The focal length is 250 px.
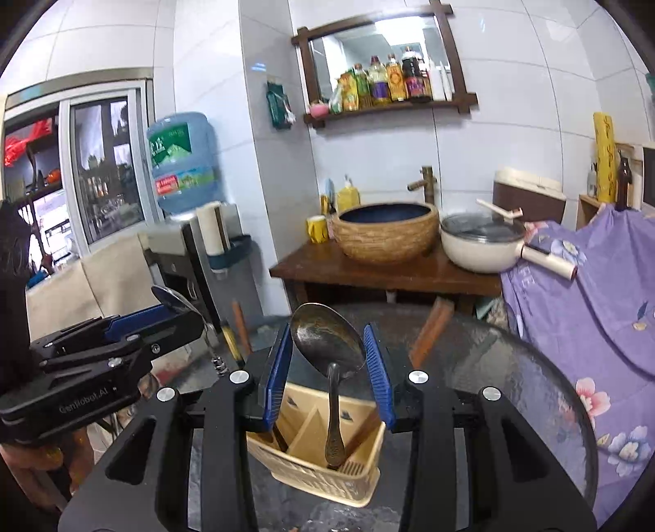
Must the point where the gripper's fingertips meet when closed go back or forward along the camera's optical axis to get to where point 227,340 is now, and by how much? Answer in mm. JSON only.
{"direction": "forward", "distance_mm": 96}

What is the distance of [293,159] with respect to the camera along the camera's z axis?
1.027 meters

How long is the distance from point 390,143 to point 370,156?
110 mm

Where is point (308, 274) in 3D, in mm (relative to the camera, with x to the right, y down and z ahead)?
(-64, 37, 863)

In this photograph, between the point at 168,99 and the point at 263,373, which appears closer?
the point at 263,373

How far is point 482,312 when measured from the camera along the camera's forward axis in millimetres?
640

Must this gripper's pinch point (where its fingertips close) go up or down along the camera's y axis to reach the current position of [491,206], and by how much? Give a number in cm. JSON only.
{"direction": "up", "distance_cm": 20.9}

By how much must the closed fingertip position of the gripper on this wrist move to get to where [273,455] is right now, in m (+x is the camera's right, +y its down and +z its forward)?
(-0.046, 0.125, 0.034)

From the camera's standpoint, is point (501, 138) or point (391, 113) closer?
point (501, 138)

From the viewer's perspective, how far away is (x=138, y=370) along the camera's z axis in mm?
83

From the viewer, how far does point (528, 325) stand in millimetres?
486

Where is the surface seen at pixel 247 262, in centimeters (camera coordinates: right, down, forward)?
(-34.4, -0.4, 104.8)

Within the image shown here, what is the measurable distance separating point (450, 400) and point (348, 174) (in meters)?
1.157

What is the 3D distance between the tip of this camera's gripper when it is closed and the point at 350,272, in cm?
67.8

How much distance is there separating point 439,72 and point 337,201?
0.748 m

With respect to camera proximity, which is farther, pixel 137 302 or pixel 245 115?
pixel 137 302

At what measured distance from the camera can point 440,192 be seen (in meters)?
0.972

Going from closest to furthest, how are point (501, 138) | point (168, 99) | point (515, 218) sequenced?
1. point (515, 218)
2. point (501, 138)
3. point (168, 99)

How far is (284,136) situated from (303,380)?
935 mm

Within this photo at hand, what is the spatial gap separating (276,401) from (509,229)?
29.78 inches

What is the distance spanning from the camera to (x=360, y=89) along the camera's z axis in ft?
2.796

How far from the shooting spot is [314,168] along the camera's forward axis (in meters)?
1.178

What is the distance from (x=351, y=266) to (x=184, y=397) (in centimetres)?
78.2

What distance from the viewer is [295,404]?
0.228 meters

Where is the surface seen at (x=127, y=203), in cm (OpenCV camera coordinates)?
(-89.9, -27.4, 84.7)

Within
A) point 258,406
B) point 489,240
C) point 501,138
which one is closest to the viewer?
point 258,406

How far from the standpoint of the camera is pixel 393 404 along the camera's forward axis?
6.8 cm
